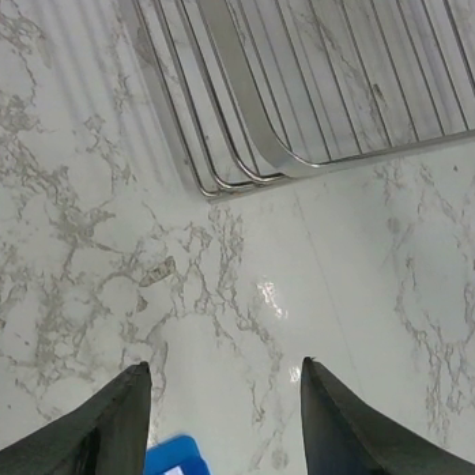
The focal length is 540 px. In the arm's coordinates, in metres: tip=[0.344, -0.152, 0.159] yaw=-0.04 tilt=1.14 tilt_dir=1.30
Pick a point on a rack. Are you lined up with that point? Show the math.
Rack: at (293, 79)
Spot straight below the gripper: (98, 396)
Offset right in the image: about 0.123 m
Offset up in the image: about 0.221 m
Image right, in the arm's axes = (cos(yaw), sin(yaw)) = (cos(-0.04), sin(-0.04)) = (0.999, -0.040)
Image up, in the arm's axes = (-sin(yaw), cos(yaw)) = (0.040, 0.999)
Move = offset right * image right + offset up * image up = 0.123 * (0.999, -0.040) + 0.221 * (0.040, 0.999) = (0.132, 0.216) m
Goal = tip + move = (0.344, -0.152) + (0.132, 0.216) = (0.476, 0.064) m
Distance to move = sqrt(0.132^2 + 0.216^2) = 0.253 m
Lined up (within 0.02 m)? 0.253 >= 0.02, so no
